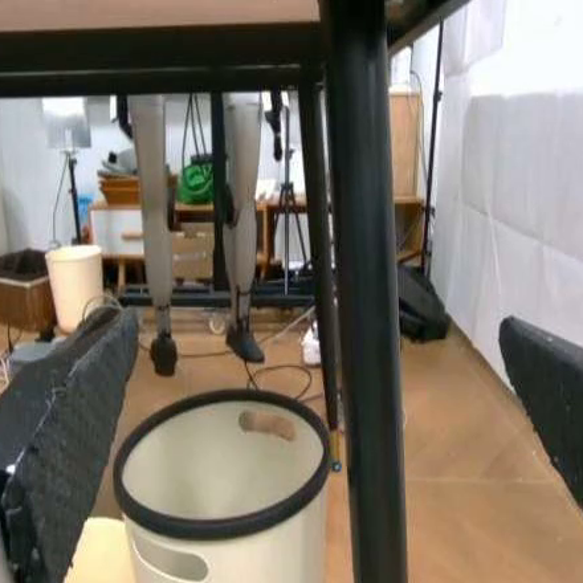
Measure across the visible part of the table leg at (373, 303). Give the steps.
Physical span ≈ 4.4 cm
Opposite edges: (339, 305), (397, 302)
Span in pixels = √((397 − 339)² + (305 − 302)²) = 58 px
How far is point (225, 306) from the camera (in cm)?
193.7
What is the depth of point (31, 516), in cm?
7.1
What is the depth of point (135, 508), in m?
0.376
